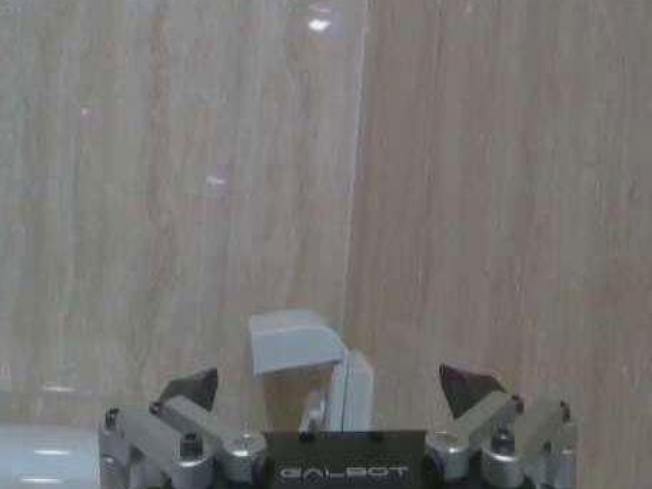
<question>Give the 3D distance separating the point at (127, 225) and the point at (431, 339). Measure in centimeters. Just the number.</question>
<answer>43.2</answer>
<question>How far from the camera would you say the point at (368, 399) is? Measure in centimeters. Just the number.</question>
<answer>55.3</answer>
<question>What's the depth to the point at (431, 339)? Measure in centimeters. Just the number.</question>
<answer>47.3</answer>
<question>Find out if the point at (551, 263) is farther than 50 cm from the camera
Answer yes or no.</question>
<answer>No.</answer>
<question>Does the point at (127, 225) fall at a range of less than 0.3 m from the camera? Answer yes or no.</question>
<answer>No.</answer>
